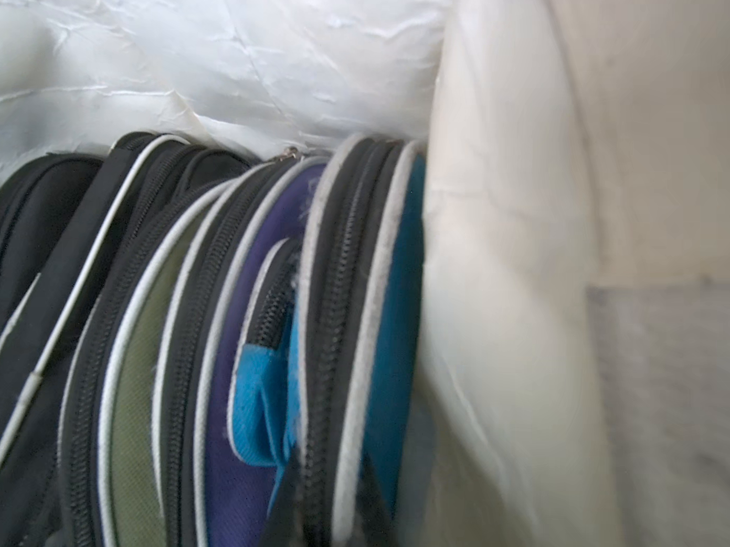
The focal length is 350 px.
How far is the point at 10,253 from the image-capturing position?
0.424ft

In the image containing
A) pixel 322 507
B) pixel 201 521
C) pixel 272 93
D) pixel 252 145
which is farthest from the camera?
pixel 252 145

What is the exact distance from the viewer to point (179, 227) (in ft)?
0.354

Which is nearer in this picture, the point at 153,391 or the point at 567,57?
the point at 567,57

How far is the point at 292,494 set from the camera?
7.4cm

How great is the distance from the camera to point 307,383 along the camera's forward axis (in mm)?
77

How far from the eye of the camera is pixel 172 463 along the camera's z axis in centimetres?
9.6

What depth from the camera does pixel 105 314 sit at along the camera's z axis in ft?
0.341

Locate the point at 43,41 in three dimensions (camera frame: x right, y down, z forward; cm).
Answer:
(-12.6, -8.5, 12.3)

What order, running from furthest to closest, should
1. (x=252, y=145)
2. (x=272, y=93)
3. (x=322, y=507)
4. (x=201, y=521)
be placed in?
1. (x=252, y=145)
2. (x=272, y=93)
3. (x=201, y=521)
4. (x=322, y=507)

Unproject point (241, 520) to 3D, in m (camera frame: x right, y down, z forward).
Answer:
(-0.034, 0.063, 0.095)

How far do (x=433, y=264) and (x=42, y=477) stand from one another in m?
0.150

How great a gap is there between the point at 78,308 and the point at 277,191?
95 mm

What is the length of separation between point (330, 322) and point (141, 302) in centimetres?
6.6

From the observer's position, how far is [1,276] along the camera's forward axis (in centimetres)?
12.9

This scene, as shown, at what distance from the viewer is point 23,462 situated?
11.4cm

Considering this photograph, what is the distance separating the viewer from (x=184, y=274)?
102 mm

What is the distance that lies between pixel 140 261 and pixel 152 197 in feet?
0.128

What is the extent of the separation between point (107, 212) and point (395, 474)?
13.8cm

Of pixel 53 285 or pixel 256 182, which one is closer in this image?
pixel 256 182

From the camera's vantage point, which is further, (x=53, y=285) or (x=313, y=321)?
(x=53, y=285)

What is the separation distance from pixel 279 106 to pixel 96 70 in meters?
0.084

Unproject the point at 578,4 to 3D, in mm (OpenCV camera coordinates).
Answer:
(43, -51, 76)
